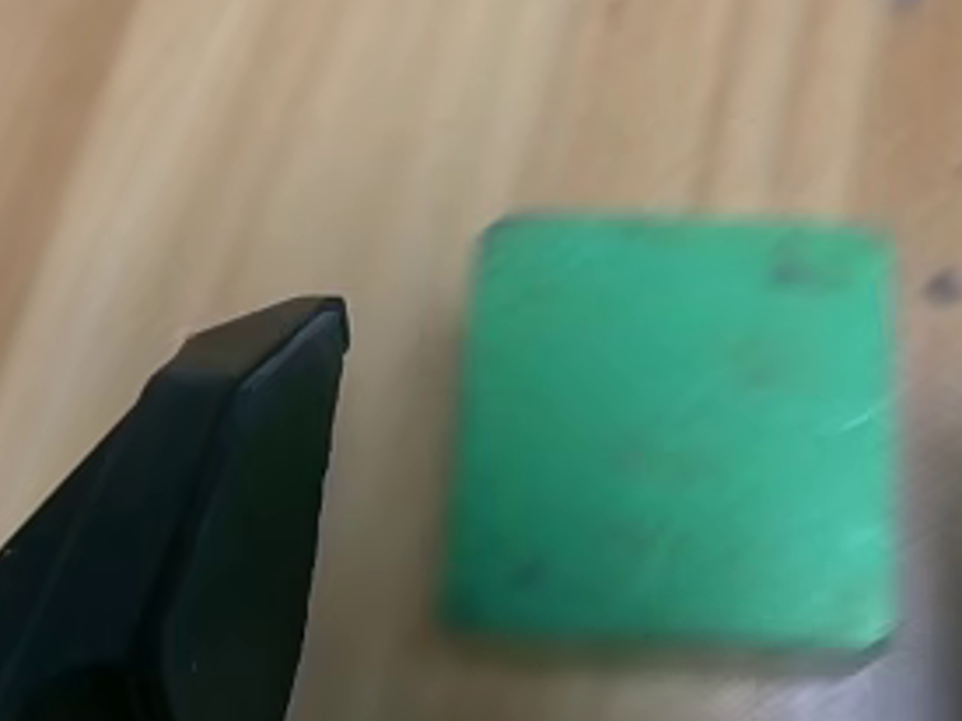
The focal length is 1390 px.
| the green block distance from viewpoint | 12.2 centimetres |
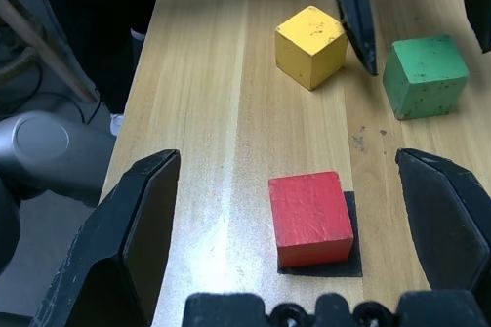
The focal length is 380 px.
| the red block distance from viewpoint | 19.5 centimetres |
